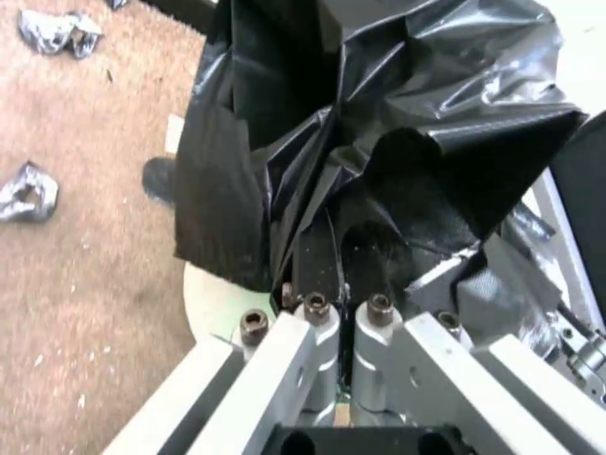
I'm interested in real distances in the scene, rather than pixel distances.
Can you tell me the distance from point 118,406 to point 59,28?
388 millimetres

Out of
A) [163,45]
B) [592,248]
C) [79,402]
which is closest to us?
[79,402]

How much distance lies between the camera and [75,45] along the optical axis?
0.432 metres

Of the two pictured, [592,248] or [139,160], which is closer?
[139,160]

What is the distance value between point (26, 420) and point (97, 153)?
241 millimetres

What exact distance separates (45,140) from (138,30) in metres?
0.210

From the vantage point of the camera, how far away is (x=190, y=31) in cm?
56.2

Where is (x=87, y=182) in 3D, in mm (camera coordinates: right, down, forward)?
(-276, -45, 391)

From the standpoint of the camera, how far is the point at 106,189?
40.1 cm

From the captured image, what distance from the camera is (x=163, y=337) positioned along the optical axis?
1.271ft

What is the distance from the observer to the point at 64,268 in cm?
35.2

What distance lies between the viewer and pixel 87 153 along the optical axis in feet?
1.314

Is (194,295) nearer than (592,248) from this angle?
Yes

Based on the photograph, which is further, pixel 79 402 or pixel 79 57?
pixel 79 57

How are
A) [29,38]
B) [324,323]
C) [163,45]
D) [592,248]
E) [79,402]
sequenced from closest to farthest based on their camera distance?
[324,323], [79,402], [29,38], [163,45], [592,248]

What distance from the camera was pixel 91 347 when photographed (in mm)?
345

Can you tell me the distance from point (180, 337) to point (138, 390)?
0.064 m

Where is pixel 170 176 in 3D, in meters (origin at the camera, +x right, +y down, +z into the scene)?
(-0.195, -0.058, 0.451)

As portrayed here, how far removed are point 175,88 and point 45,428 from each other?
0.384m

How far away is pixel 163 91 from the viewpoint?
1.616ft

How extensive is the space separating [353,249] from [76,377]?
356 millimetres

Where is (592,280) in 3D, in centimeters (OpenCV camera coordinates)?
(68.3, 9.0, 72.3)

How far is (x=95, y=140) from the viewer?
411 millimetres
